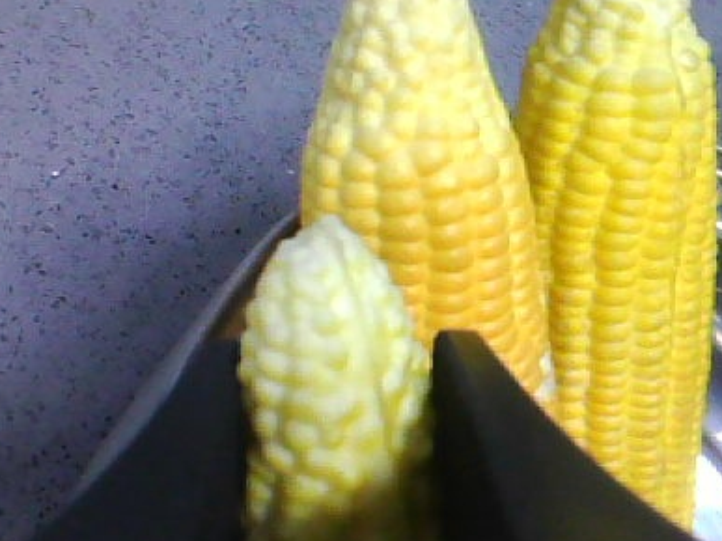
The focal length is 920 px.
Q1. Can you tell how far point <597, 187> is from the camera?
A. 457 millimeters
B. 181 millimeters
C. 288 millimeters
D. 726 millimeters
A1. B

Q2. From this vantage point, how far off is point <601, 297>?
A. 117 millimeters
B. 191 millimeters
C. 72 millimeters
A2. B

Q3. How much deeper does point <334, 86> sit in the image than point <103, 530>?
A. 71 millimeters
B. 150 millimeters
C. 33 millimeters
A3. A

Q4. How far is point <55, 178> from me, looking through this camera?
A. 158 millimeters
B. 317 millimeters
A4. B

